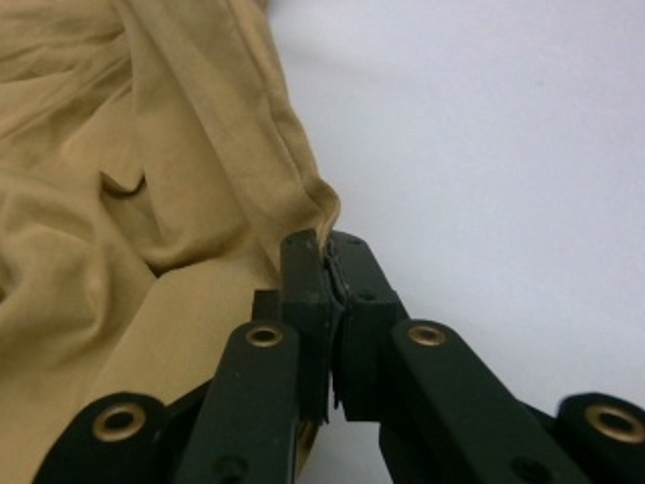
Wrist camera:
Seen from the camera, the spot at <621, 124> lies at a depth of 0.217 metres.
A straight line from the spot at <462, 257> to the spot at <585, 313> would be 0.044 metres long.
As the crow flies, the spot at <317, 370> to the spot at <635, 361> is 0.125 metres.
From the camera's viewpoint, the farther of the spot at <585, 313> and the spot at <317, 370> is the spot at <585, 313>.
The distance of the spot at <315, 210> from the spot at <621, 124> is about 0.164 metres.
Between the spot at <166, 170> and the spot at <315, 210>, the object deeper in the scene is the spot at <166, 170>.
